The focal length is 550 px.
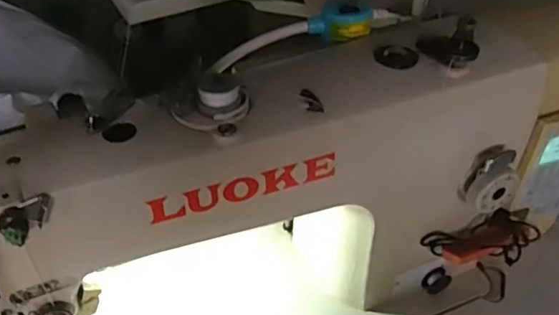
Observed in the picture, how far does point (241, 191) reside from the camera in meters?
0.353

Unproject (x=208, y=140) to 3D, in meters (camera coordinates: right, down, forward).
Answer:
(-0.044, -0.009, 0.338)

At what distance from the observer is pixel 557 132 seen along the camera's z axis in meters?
0.446

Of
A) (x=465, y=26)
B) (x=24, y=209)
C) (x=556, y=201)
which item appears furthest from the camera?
(x=556, y=201)

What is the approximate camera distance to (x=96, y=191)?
313mm

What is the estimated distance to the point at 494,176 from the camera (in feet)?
1.390

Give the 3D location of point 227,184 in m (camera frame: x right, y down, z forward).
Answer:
(-0.033, 0.018, 0.346)

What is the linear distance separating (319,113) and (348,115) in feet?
0.064

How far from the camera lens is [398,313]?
1.653 feet

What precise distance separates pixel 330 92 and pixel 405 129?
6.0 cm

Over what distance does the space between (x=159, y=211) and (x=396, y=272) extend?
242 mm

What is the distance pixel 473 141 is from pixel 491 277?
17.7 cm

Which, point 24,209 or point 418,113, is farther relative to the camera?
point 418,113

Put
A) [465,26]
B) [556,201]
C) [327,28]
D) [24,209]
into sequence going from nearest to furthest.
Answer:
[24,209]
[465,26]
[327,28]
[556,201]

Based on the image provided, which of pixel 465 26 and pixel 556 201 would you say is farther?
pixel 556 201

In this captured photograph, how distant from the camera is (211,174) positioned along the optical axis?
339mm

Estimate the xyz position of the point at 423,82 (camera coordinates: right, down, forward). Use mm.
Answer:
(96, -50, 395)

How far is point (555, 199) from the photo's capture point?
19.79 inches

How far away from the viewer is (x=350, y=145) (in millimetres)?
375

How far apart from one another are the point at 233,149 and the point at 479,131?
193 mm

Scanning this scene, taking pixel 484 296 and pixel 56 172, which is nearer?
pixel 56 172

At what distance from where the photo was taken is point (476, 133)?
42.5cm

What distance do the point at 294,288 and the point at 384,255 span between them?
0.332 feet
